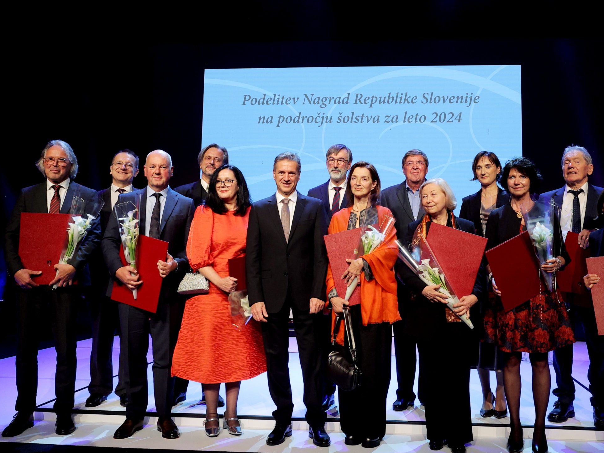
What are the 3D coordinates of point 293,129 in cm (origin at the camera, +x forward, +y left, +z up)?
(665, 10, 119)

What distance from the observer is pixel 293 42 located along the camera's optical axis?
697 cm

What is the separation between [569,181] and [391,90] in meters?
3.26

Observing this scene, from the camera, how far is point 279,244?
10.1ft

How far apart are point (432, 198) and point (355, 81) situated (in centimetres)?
402

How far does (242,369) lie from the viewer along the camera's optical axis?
10.6ft

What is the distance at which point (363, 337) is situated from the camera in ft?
9.91

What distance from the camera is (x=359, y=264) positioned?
2906 mm

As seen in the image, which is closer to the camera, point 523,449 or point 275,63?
point 523,449

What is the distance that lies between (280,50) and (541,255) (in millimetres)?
5034

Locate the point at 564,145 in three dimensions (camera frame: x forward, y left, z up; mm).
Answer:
(6495, -3219, 995)

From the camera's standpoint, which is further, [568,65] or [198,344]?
[568,65]

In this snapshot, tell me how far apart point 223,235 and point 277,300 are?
0.52m

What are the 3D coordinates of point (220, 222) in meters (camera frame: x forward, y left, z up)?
(3.24, 0.48, 0.03)

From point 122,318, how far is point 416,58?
496cm

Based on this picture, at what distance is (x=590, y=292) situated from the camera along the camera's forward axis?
3158 millimetres

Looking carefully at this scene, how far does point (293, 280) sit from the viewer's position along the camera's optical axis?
3.08 metres

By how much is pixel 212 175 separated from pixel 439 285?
1534mm

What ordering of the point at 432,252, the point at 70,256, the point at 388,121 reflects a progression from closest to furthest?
the point at 432,252
the point at 70,256
the point at 388,121

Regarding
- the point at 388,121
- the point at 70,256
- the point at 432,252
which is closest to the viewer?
the point at 432,252

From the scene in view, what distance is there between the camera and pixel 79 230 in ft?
11.1

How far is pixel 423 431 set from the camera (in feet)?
10.9
